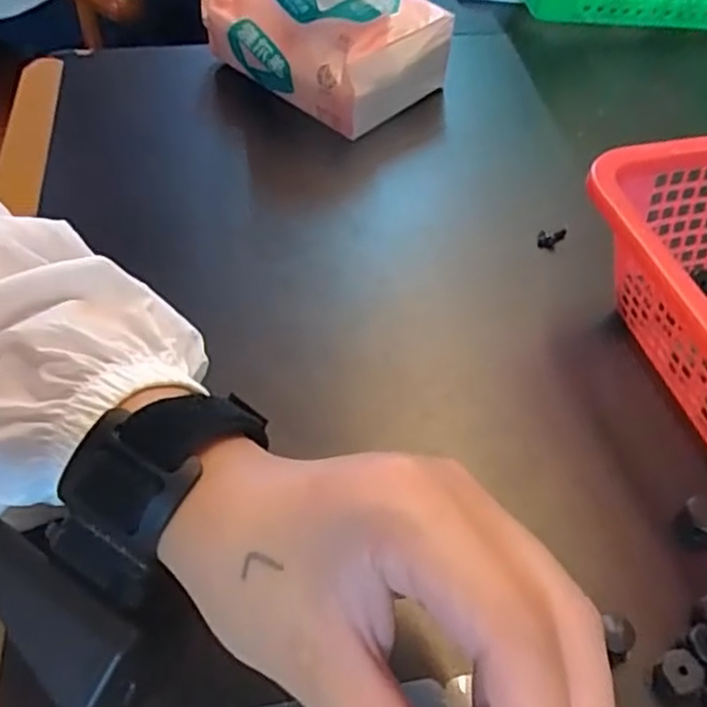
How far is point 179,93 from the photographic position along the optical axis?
0.484 m

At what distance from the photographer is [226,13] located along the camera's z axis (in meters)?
0.441

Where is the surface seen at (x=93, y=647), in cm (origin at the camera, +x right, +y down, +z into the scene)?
(-7.7, 8.6, 20.7)

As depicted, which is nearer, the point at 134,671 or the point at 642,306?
the point at 134,671

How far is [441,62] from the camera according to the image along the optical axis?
1.435 ft

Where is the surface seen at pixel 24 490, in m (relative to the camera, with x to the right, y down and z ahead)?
(-0.112, 0.046, 0.237)

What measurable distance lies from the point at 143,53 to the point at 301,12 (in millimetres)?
128

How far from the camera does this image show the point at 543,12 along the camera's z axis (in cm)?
51.0

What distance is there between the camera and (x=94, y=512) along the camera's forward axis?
0.683ft

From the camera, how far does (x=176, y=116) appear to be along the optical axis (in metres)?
0.492

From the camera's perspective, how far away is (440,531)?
0.510 ft

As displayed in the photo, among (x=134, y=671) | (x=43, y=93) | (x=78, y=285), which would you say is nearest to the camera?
(x=134, y=671)

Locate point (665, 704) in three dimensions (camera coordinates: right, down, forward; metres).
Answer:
(0.107, 0.119, 0.236)

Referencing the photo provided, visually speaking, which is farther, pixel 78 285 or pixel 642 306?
pixel 642 306

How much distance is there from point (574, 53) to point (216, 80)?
0.893 feet

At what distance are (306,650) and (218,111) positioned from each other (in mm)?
412

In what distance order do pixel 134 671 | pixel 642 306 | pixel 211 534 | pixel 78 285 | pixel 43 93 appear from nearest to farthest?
pixel 211 534
pixel 134 671
pixel 78 285
pixel 642 306
pixel 43 93

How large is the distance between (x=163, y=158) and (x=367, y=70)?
0.183 m

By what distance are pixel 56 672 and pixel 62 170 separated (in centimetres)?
39.4

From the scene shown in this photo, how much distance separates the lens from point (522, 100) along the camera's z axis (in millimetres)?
474

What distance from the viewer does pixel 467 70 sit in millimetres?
483

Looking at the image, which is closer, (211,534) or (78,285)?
(211,534)
